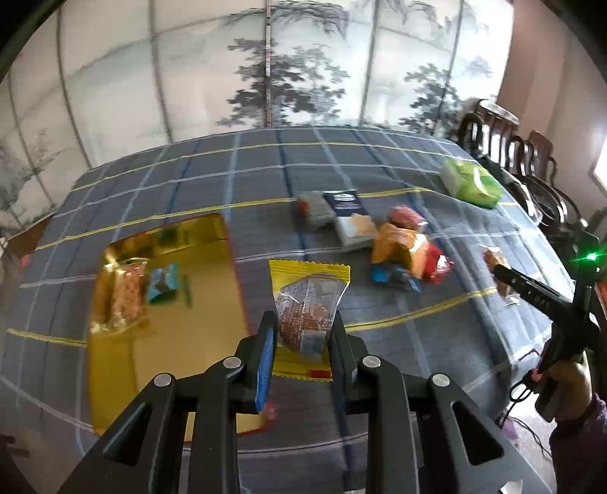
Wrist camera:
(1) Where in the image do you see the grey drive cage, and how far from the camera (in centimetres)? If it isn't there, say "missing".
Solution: missing
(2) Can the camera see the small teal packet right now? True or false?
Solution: True
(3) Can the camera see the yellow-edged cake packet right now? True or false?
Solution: True
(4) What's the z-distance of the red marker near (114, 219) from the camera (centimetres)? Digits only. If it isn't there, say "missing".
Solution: missing
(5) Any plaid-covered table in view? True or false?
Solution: True
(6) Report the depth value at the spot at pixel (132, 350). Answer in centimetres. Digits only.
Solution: 20.0
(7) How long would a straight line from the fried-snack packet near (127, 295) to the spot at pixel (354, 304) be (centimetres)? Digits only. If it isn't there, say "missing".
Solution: 26.9
